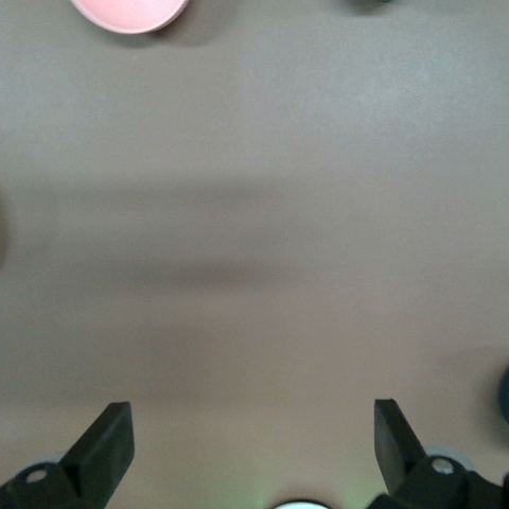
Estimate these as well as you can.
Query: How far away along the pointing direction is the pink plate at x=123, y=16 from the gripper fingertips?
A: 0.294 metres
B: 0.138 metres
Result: A: 0.294 metres
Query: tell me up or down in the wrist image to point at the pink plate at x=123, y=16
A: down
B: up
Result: B: up
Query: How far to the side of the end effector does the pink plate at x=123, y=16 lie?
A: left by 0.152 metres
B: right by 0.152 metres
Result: A: left by 0.152 metres
